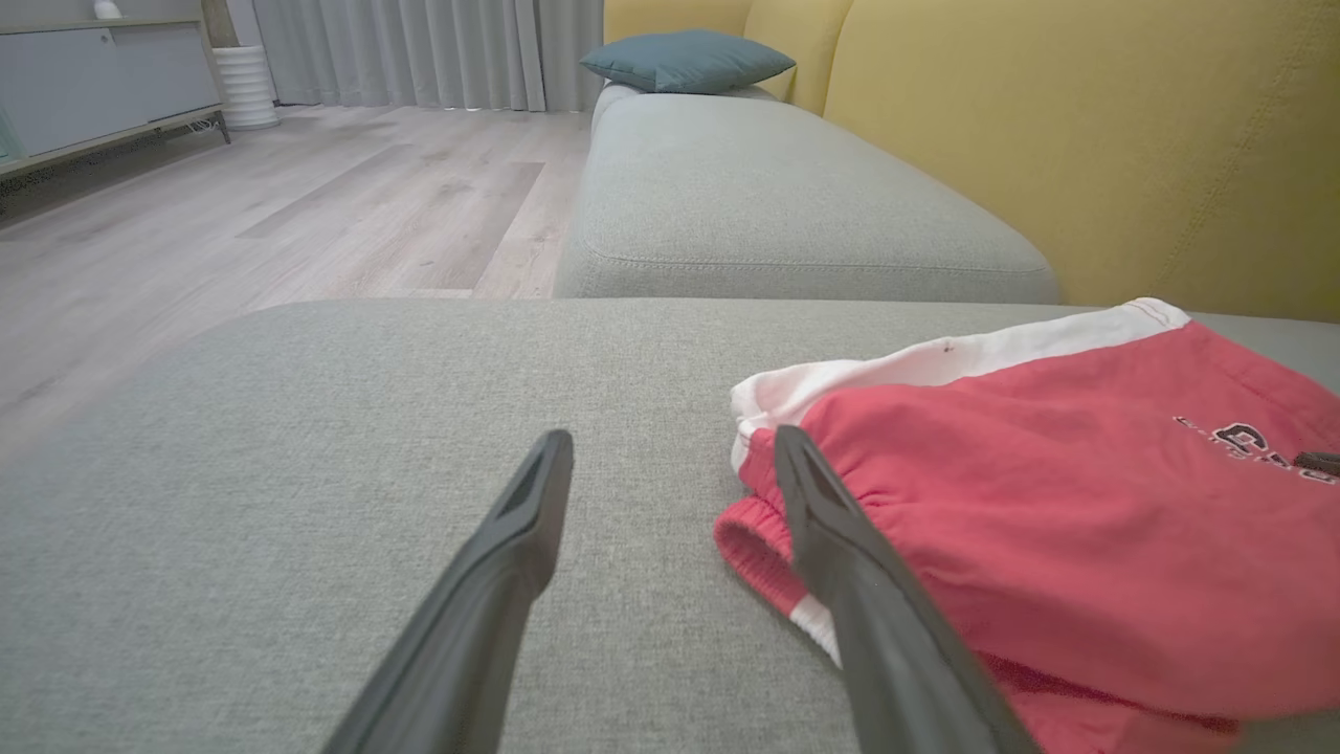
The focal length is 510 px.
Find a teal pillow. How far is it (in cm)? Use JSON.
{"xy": [686, 58], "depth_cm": 138.9}
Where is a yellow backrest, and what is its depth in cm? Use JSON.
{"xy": [1098, 137], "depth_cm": 54.5}
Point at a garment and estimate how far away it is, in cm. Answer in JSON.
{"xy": [1048, 524], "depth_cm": 12.6}
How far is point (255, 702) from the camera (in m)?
0.133
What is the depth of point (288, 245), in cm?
131.7
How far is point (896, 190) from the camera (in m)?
0.650
